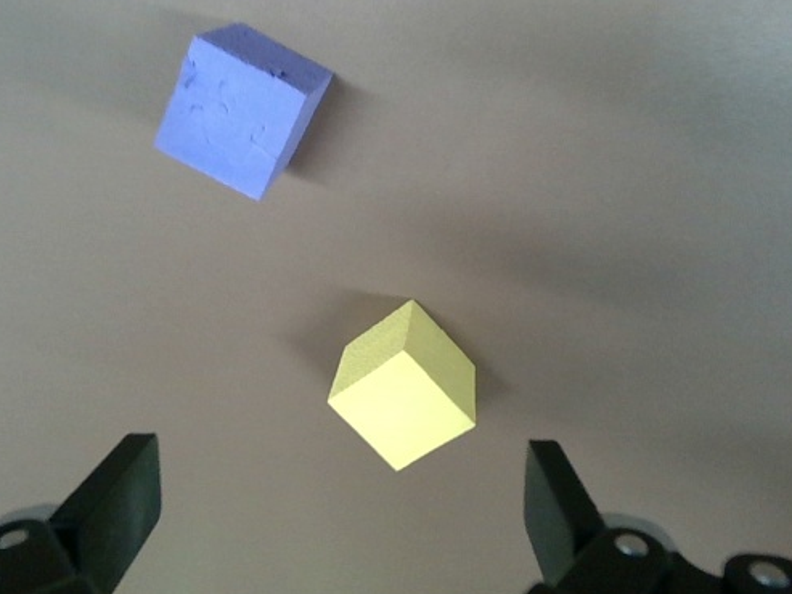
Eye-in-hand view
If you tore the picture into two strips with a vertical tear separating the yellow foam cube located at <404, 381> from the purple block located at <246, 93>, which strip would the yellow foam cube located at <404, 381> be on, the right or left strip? Right.
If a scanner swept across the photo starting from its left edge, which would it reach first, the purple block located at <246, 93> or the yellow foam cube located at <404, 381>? The purple block.
